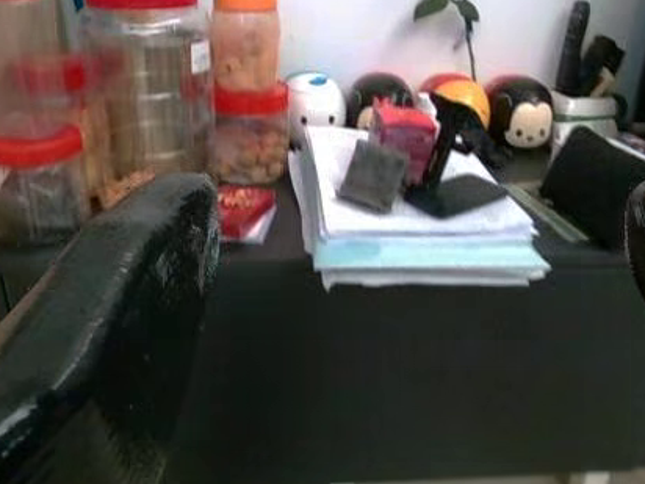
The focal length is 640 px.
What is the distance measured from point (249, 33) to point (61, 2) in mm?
354

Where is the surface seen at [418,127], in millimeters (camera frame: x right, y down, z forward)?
(108, -130, 705)

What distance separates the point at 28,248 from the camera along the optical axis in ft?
2.198

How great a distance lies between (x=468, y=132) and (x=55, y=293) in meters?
0.635

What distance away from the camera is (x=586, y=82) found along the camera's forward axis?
0.991 meters

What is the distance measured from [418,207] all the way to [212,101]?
0.271 metres

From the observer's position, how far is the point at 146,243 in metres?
0.070

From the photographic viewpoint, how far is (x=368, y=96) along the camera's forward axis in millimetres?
930

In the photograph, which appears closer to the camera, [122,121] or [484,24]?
[122,121]

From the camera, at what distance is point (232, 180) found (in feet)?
2.763

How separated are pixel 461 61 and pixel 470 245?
476 mm

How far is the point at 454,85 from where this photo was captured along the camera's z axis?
93.5 centimetres

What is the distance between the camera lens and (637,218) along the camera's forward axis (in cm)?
9.7

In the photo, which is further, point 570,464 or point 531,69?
point 531,69

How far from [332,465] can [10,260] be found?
1.479ft

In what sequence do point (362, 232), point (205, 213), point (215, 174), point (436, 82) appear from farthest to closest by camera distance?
point (436, 82) > point (215, 174) > point (362, 232) > point (205, 213)

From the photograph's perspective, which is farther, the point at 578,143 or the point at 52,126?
the point at 578,143

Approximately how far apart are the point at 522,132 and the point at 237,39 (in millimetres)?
450

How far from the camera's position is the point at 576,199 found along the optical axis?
76.7 centimetres

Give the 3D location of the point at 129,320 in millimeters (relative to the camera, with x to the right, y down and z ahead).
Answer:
(-19, 8, 63)

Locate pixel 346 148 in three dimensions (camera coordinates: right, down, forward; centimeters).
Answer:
(3.0, -12.2, 80.1)

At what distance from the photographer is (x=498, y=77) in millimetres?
1012

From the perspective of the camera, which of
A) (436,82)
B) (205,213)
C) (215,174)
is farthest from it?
(436,82)
